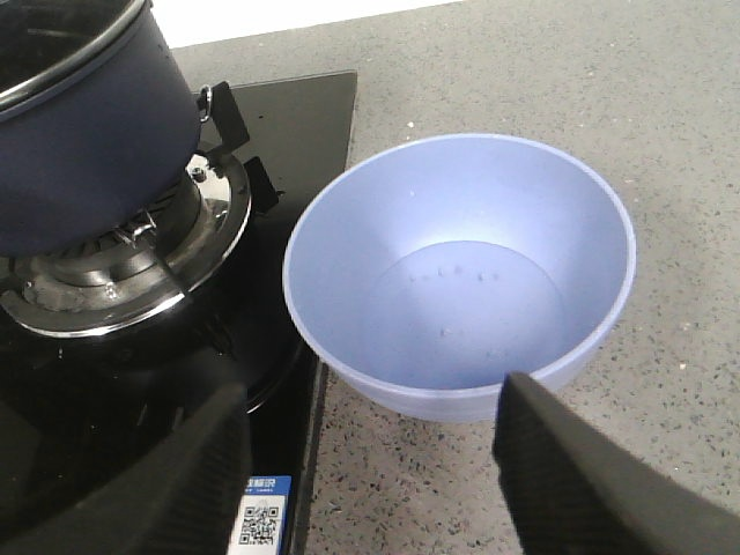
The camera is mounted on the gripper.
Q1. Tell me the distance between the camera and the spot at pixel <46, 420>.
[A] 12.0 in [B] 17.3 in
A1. [A] 12.0 in

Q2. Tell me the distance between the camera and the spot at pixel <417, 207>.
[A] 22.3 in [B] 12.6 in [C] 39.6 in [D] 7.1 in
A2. [B] 12.6 in

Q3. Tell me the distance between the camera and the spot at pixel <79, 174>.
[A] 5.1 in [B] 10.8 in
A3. [B] 10.8 in

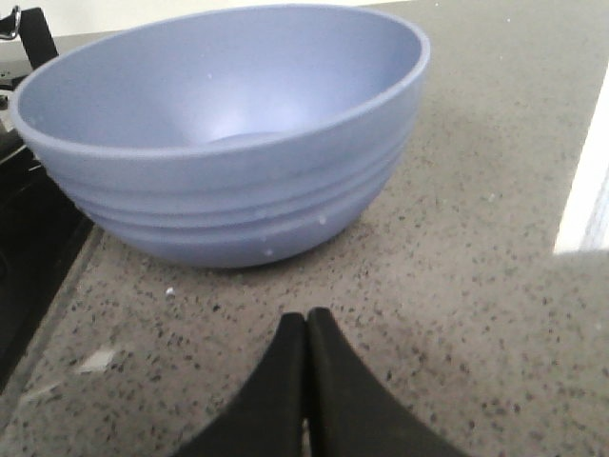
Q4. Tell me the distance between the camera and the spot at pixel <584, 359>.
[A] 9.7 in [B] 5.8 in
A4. [B] 5.8 in

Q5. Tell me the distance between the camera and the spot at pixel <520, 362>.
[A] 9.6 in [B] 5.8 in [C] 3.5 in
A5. [B] 5.8 in

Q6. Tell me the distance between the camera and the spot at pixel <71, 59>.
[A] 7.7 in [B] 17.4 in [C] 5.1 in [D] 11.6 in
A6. [A] 7.7 in

